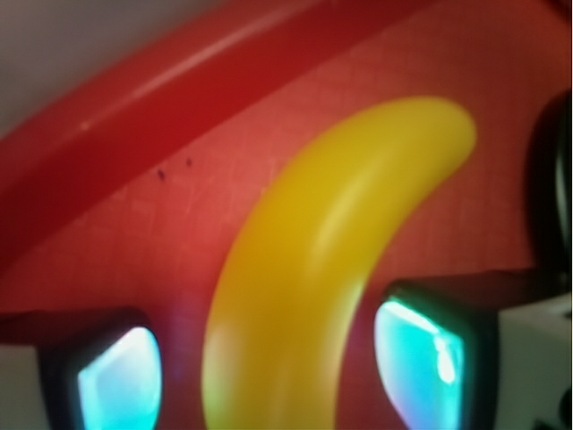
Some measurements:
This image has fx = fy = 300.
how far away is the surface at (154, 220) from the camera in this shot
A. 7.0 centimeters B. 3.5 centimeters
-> A
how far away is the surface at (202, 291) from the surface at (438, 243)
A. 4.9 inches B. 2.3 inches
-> B
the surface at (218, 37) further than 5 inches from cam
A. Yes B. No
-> B
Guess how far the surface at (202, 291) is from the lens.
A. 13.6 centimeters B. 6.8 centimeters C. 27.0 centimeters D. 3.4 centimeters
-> B
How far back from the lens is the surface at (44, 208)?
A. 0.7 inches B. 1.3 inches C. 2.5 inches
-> C
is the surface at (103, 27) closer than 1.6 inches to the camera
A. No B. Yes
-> A
